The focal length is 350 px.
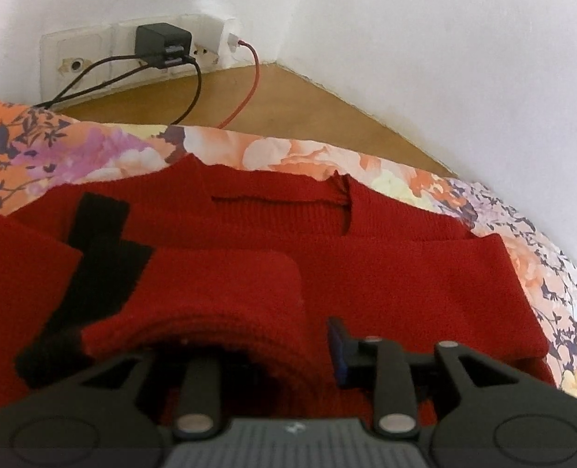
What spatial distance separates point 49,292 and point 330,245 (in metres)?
0.196

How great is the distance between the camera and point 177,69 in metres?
0.421

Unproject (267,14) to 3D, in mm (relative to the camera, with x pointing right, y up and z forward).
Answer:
(-36, 358, 481)

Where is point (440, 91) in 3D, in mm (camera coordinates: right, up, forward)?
(221, 211, 442)

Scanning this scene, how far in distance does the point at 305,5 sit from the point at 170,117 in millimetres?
330

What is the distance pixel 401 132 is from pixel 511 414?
20.37 inches

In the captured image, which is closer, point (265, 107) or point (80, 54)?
point (80, 54)

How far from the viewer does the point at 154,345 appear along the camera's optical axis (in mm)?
92

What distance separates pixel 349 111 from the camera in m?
0.519

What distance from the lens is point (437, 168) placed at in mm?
478

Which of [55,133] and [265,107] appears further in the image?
[265,107]

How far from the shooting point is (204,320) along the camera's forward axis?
94 mm

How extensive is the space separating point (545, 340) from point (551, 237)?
27.3cm

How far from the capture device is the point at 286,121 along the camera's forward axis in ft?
1.415

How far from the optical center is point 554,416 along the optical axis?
0.048 meters

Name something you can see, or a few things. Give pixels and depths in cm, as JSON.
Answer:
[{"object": "small red knitted sweater", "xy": [384, 269], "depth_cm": 25.8}, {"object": "black charger", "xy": [163, 44], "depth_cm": 30.8}, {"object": "floral bedsheet", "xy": [11, 159], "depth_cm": 22.3}]

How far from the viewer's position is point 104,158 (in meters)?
0.260

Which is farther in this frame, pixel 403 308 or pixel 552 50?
pixel 552 50
